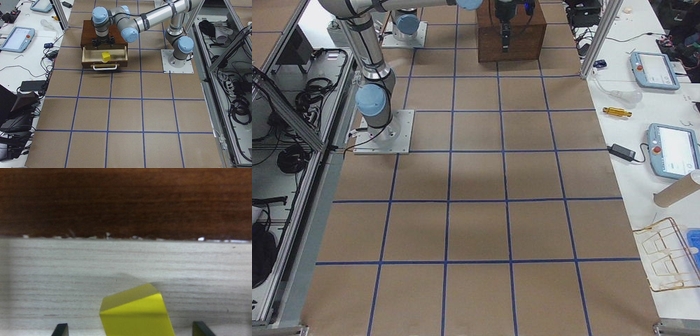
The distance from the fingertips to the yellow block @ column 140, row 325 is 22 mm.
